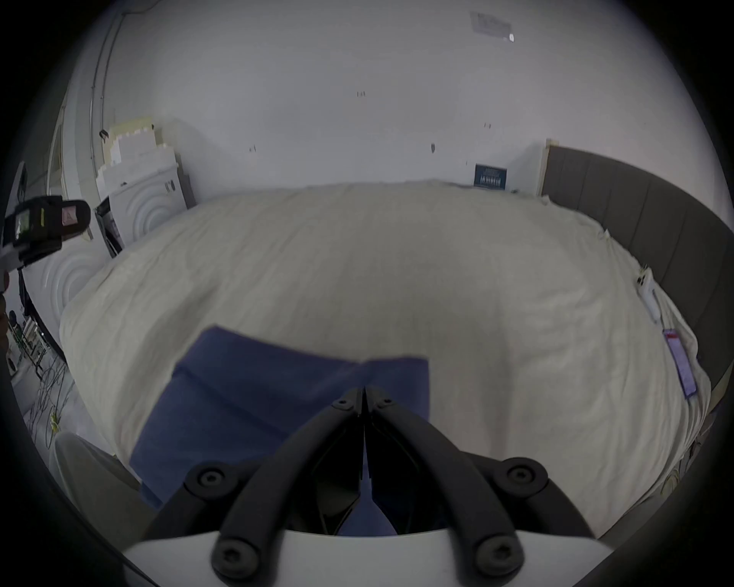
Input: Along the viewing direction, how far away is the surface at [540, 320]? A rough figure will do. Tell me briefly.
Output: Depth: 22 centimeters.
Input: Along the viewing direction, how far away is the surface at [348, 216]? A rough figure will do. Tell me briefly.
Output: Depth: 50 centimeters.
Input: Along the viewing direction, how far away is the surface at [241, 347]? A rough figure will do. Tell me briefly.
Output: Depth: 21 centimeters.
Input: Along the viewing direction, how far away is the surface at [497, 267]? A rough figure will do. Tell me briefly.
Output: Depth: 31 centimeters.
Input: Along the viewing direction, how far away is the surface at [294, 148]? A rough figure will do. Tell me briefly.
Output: Depth: 94 centimeters.
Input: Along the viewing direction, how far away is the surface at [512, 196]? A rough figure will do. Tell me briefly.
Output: Depth: 73 centimeters.
